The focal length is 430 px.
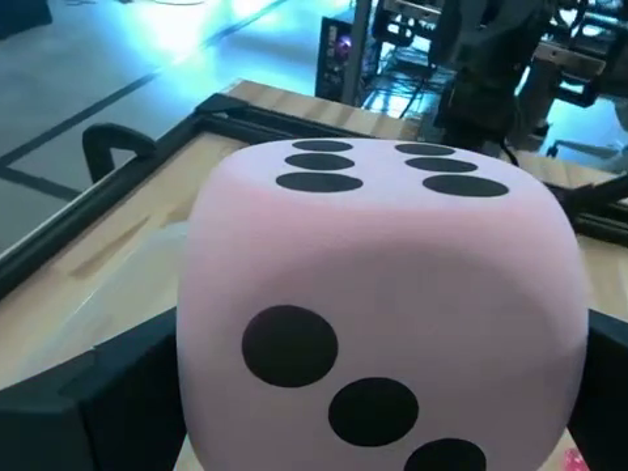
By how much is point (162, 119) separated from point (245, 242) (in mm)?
2508

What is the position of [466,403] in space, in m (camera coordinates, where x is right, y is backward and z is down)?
(0.026, -0.071, 0.029)

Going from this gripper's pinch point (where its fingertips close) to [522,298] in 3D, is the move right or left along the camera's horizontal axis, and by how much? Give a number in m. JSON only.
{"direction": "right", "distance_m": 0.018}

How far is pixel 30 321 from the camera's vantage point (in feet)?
1.23

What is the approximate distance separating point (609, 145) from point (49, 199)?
2814mm

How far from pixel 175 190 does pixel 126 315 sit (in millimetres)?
188

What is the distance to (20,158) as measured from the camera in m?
1.98

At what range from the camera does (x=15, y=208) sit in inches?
68.09

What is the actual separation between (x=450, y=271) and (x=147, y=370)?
0.179 ft

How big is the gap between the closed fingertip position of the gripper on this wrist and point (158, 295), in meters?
0.34

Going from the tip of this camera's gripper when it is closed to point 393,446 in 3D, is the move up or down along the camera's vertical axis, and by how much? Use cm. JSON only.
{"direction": "down", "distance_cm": 1.7}

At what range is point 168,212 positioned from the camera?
0.49 m

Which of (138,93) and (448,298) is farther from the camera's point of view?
(138,93)

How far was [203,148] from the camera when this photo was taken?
59.9 cm

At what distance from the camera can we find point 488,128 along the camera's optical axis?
488mm

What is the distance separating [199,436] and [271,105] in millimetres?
672

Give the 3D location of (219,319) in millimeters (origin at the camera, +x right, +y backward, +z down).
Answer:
(-16, -71, 14)

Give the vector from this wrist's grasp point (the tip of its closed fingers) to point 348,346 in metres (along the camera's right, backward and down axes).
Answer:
(-0.010, 0.040, -0.002)

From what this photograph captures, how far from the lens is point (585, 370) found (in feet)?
0.26

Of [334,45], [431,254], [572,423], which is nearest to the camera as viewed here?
[431,254]

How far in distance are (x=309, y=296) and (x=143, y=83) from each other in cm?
295.3

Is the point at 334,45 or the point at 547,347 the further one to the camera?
the point at 334,45

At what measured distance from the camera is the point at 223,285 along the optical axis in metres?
0.07

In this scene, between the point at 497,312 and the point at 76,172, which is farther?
the point at 76,172

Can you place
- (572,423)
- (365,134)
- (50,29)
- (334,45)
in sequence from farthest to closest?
(50,29), (334,45), (365,134), (572,423)

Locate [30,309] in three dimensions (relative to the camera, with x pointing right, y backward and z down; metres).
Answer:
(-0.250, -0.384, 0.065)

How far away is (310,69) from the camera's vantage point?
3.04m
